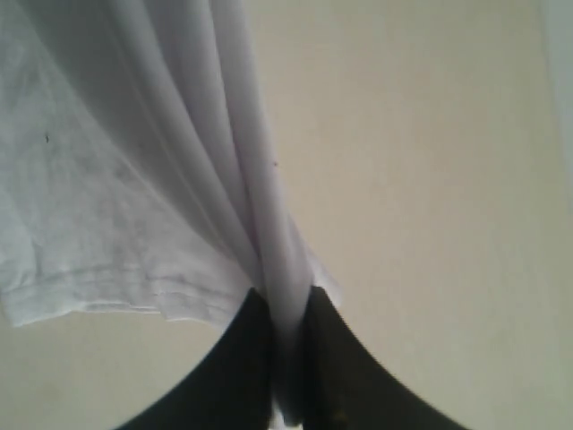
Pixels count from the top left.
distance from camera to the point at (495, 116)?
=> The depth is 40.0 cm.
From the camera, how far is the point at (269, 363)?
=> 8.0 cm or so.
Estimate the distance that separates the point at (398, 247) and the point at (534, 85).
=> My estimate is 20.1 cm.
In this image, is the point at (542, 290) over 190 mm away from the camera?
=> yes
